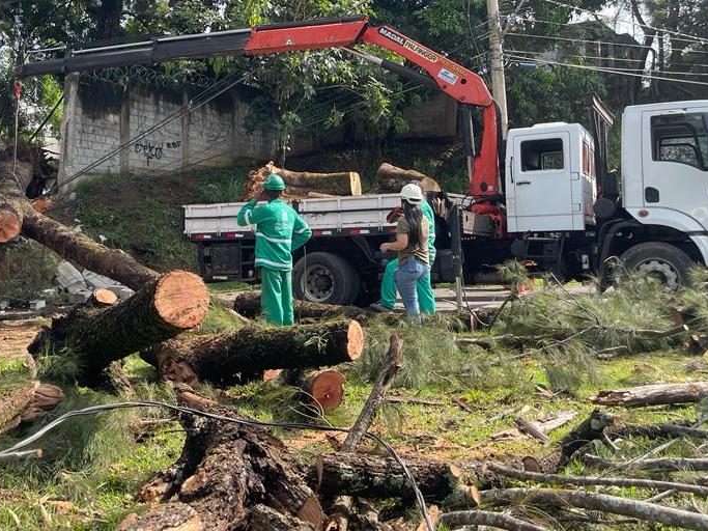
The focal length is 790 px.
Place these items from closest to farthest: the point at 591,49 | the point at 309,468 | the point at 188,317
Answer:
1. the point at 309,468
2. the point at 188,317
3. the point at 591,49

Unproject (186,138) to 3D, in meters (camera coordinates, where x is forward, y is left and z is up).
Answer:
(18.28, 3.95, 2.99)

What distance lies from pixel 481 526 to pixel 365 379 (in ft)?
9.81

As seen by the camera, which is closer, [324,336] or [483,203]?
[324,336]

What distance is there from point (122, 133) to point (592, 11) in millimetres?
14134

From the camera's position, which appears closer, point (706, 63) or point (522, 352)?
point (522, 352)

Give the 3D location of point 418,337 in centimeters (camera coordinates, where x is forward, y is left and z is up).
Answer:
(600, -48, -54)

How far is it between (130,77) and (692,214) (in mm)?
11713

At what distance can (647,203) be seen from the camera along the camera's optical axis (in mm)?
10240

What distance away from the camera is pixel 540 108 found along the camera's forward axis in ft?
65.4

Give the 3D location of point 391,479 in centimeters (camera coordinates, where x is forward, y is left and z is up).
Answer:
(305, -14, -82)

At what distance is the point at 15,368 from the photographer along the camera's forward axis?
466cm

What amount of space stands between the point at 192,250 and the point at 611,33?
14719 mm

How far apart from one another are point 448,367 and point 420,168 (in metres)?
13.8

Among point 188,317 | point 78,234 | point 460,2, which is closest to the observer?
point 188,317

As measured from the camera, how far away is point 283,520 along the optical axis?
8.46 feet

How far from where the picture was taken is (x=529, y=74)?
19.7m

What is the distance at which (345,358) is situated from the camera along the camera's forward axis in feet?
14.6

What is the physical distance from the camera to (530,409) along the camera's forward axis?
198 inches

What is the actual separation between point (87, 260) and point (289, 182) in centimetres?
338

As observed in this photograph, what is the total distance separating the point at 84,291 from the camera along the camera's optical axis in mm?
11762

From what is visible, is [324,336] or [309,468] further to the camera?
[324,336]

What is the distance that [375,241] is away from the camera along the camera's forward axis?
1049 centimetres
